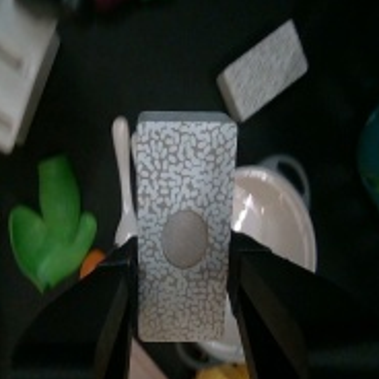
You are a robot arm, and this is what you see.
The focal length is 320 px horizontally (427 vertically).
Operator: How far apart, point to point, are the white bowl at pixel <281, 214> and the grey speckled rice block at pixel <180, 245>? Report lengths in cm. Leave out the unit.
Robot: 19.0
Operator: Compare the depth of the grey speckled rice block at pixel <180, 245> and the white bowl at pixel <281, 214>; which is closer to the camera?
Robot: grey speckled rice block
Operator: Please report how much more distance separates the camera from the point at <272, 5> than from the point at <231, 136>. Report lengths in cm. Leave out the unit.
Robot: 19.1
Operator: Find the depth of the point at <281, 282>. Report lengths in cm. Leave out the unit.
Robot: 9.5
